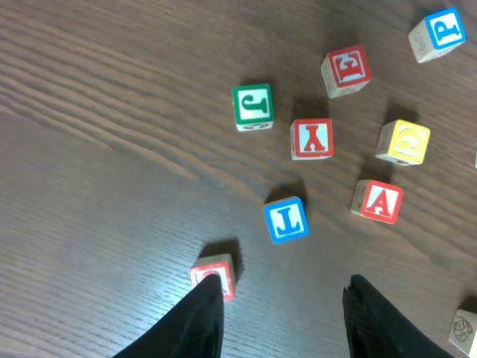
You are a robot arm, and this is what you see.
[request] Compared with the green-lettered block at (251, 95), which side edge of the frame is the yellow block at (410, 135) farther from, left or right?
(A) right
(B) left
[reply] (B) left
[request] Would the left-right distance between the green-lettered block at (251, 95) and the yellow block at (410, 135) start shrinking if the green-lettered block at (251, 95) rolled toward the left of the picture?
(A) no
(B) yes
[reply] (A) no
